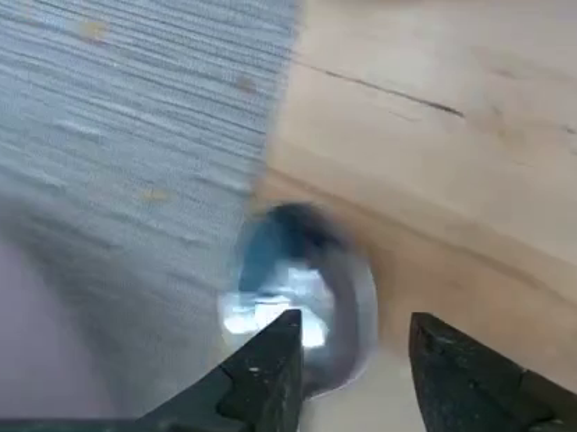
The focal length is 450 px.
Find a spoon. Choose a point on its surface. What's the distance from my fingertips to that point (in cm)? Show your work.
Where the fingertips would meet: at (362, 331), depth ≈ 10.9 cm
Spoon: at (303, 271), depth ≈ 11.6 cm
Forward = object depth − fingertip depth = 11.6 − 10.9 = 0.7 cm
Right of the fingertips ≈ -1.4 cm
Down from the fingertips ≈ -1.4 cm
Total distance = √(forward² + right² + down²) = √(0.7² + (-1.4)² + (-1.4)²) = 2.1 cm
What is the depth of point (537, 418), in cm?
5.9
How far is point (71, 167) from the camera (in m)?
0.14
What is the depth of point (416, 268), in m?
0.12
